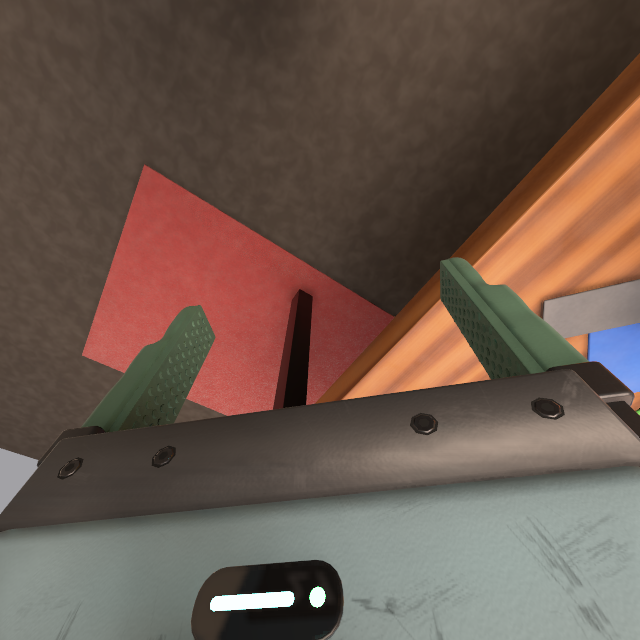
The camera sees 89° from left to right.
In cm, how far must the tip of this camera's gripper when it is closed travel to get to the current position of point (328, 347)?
121.5

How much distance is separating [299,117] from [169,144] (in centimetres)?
39.9

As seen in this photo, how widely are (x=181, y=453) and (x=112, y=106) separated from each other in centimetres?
120.5

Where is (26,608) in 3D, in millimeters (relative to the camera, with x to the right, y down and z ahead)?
(-41, 40, 45)

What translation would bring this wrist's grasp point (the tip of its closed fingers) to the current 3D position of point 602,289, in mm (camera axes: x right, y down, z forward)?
(309, -25, 200)

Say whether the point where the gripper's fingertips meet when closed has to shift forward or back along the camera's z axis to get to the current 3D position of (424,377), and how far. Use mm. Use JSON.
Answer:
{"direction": "forward", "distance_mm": 280}

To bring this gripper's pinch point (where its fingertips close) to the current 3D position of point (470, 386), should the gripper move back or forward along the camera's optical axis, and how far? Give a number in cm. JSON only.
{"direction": "back", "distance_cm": 9.0}

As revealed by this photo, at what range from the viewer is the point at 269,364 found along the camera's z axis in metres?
1.414

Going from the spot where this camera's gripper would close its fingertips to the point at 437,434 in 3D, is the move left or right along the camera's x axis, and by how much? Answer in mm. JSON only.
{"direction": "right", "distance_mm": 20}

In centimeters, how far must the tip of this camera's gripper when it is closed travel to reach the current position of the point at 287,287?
107.1

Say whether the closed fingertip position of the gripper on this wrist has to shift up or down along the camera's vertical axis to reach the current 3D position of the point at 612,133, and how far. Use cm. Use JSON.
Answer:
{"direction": "up", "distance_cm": 15.3}

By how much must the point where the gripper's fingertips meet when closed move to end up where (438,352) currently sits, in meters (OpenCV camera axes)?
(0.151, 0.050, 0.257)

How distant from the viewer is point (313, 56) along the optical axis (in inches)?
33.61

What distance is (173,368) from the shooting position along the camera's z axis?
123 millimetres

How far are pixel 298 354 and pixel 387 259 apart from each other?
0.505m

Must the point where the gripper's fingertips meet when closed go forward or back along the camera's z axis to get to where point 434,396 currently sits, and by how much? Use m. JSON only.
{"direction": "back", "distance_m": 0.090}

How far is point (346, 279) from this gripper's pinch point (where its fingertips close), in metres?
1.063

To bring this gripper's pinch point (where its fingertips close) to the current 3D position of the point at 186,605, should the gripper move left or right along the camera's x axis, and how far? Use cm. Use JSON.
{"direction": "left", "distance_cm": 1.7}

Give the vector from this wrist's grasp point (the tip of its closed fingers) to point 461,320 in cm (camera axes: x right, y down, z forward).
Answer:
(5.4, 0.9, -3.0)

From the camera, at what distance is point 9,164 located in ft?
3.288
